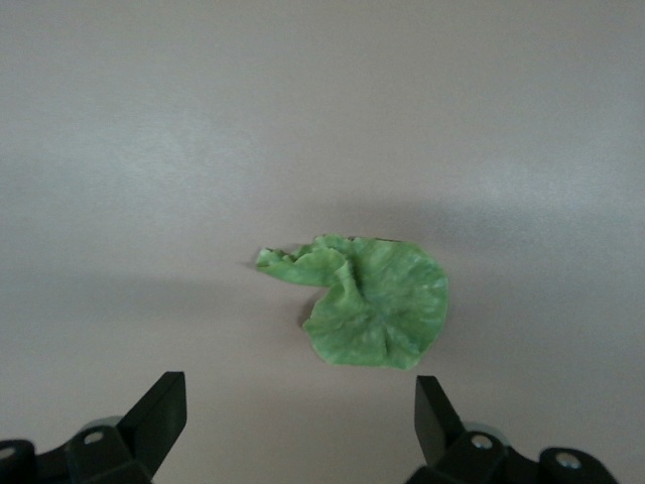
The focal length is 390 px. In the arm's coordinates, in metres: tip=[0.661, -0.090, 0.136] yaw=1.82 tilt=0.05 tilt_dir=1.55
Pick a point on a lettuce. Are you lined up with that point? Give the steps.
Lettuce: at (377, 304)
Where the gripper would land: (304, 308)
Offset right in the image ~ 0.056 m
Offset up in the image ~ 0.002 m
Image right, in the arm's axes = (cos(yaw), sin(yaw)) = (cos(1.82), sin(1.82)) = (-0.247, 0.969)
Image up, in the arm's axes = (-sin(yaw), cos(yaw)) = (-0.969, -0.247)
Move = offset right * image right + offset up * image up = 0.056 * (-0.247, 0.969) + 0.002 * (-0.969, -0.247) = (-0.016, 0.054) m
Target = tip + move = (0.661, -0.090) + (-0.016, 0.054) = (0.645, -0.036) m
Distance to move = sqrt((-0.016)**2 + 0.054**2) = 0.056 m
Lined up (within 0.02 m)? 0.056 >= 0.02, so no
